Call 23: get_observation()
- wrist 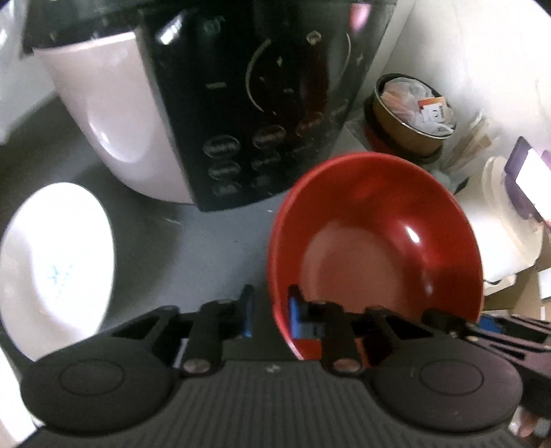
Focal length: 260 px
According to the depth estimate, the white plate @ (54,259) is 19.1 centimeters from the camera.
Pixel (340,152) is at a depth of 27.5 centimeters.
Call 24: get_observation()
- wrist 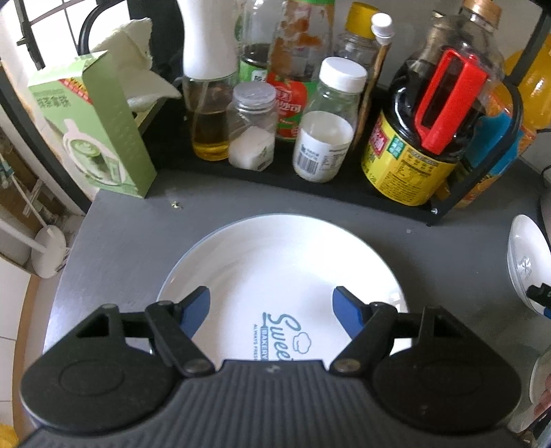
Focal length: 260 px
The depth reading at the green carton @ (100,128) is 16.6 centimeters.
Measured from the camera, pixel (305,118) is 23.3 centimeters away.
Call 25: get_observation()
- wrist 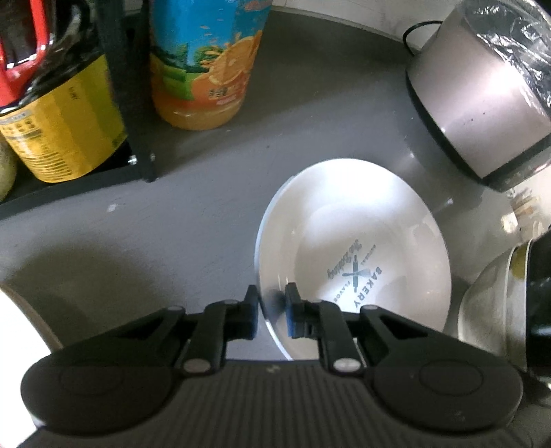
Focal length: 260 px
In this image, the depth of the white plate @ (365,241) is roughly 20.1 centimeters.
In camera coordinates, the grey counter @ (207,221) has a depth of 18.4 centimeters.
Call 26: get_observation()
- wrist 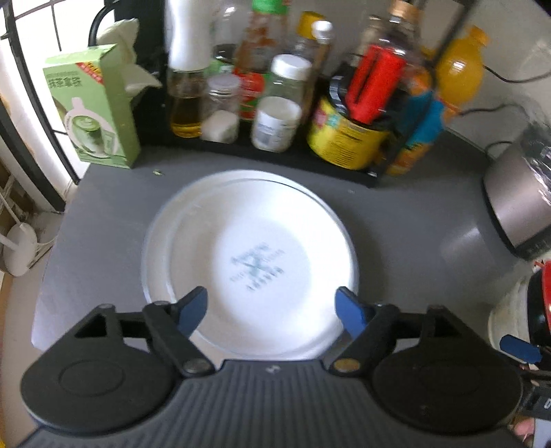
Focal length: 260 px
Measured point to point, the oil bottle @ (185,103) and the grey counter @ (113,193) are 14.5 centimeters apart.
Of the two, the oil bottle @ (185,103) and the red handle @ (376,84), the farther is the oil bottle.
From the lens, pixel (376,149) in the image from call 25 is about 26.1 centimeters away.
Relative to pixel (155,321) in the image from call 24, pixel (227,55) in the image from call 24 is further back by 10.6 centimeters.
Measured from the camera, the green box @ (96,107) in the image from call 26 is 20.7 centimeters away.
